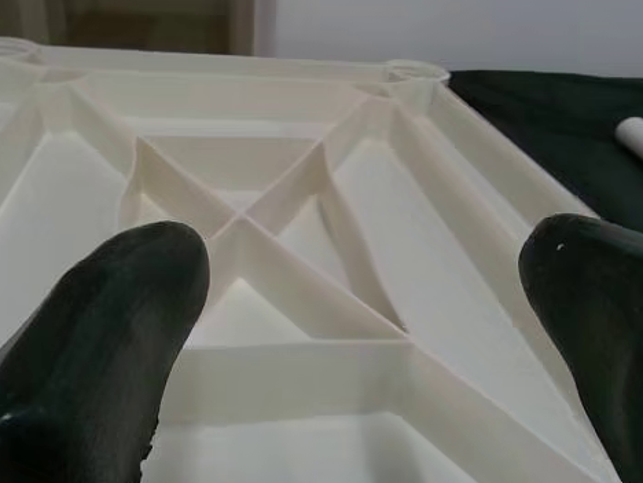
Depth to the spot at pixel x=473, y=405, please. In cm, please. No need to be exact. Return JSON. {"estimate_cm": 19}
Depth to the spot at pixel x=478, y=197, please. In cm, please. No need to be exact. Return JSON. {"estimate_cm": 32}
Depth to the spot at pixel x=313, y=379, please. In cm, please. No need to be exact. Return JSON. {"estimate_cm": 20}
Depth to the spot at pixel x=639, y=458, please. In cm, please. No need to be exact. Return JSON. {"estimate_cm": 7}
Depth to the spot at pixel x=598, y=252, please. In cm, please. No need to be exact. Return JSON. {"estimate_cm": 8}
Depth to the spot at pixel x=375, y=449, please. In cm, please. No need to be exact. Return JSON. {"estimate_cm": 18}
